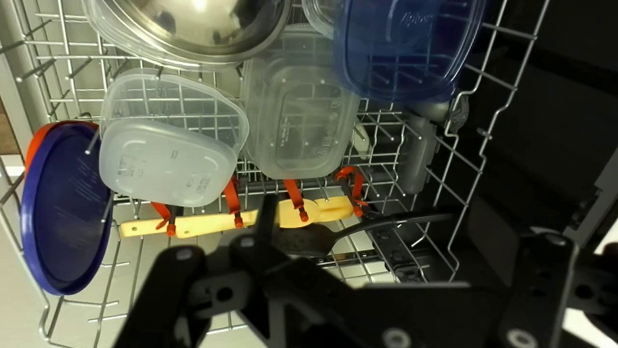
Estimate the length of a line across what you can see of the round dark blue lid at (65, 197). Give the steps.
Real span ≈ 18.3 cm
Opposite edges: (65, 121), (65, 295)
Apparent span = 295 − 121 = 174 px
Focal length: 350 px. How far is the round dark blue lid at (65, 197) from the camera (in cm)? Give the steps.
Distance from the camera = focal length × real span / apparent span = 350 × 18.3 / 174 = 36.8 cm
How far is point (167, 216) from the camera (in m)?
0.477
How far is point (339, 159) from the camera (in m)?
0.454
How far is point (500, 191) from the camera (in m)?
0.414
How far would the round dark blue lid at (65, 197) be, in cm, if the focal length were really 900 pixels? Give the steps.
Distance from the camera = focal length × real span / apparent span = 900 × 18.3 / 174 = 94.7 cm
